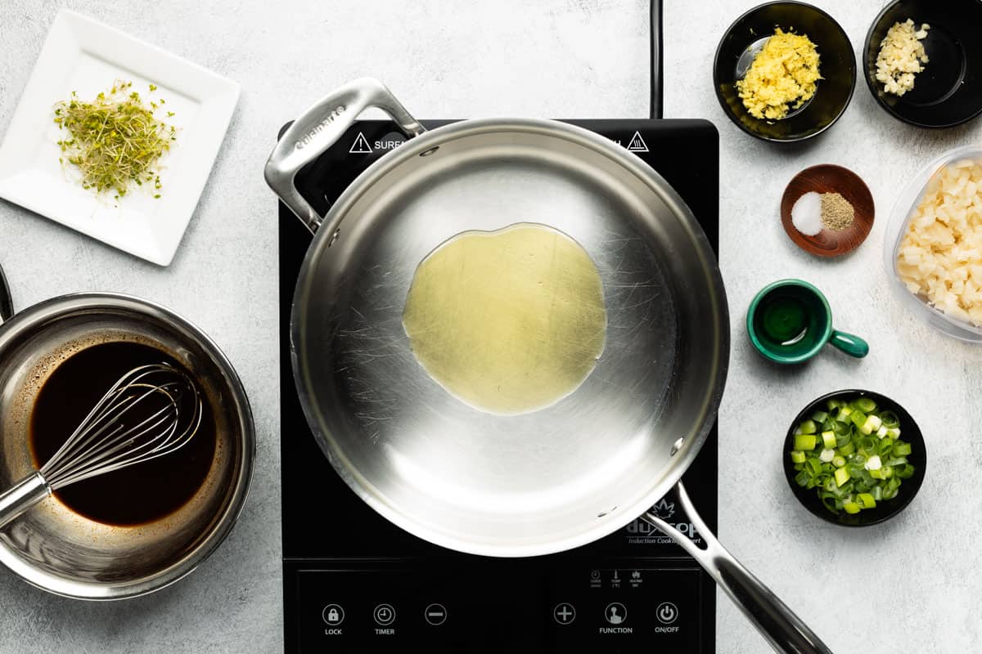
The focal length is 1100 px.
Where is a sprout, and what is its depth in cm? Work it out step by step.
Location: (114, 138)
Edge pixels: (55, 107), (157, 162)
Apparent size = √((157 − 55)² + (162 − 107)²) = 116 px
Actual size ≈ 8.2 cm
Distance = focal length × actual size ÷ apparent size = 1100 × 8.2 ÷ 116 = 77.8 cm
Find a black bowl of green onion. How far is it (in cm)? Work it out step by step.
Location: (854, 458)
Edge pixels: (785, 445), (924, 468)
Apparent size = √((924 − 785)² + (468 − 445)²) = 141 px
Actual size ≈ 9.9 cm
Distance = focal length × actual size ÷ apparent size = 1100 × 9.9 ÷ 141 = 77.2 cm
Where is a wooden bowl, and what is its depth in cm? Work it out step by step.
Location: (830, 185)
Edge pixels: (811, 167), (849, 251)
Apparent size = √((849 − 811)² + (251 − 167)²) = 92 px
Actual size ≈ 6.6 cm
Distance = focal length × actual size ÷ apparent size = 1100 × 6.6 ÷ 92 = 78.9 cm
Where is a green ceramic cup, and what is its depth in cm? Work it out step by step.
Location: (795, 324)
Edge pixels: (750, 308), (868, 349)
Apparent size = √((868 − 750)² + (349 − 308)²) = 125 px
Actual size ≈ 8.9 cm
Distance = focal length × actual size ÷ apparent size = 1100 × 8.9 ÷ 125 = 78.3 cm
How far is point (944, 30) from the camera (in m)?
0.80
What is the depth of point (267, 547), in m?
0.78
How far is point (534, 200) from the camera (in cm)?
73.6
